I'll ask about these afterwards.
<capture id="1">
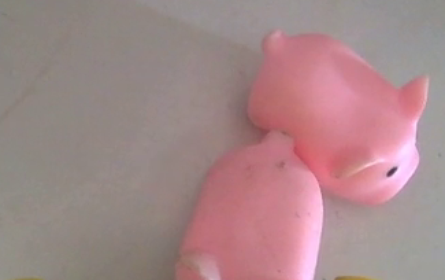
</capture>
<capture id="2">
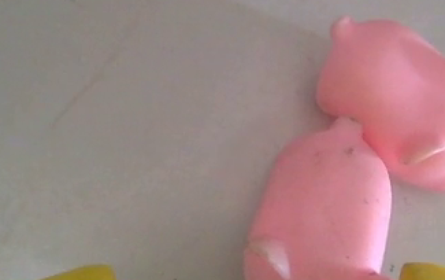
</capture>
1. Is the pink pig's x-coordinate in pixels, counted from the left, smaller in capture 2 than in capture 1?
no
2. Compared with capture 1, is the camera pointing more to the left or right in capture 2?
left
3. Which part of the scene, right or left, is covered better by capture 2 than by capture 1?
left
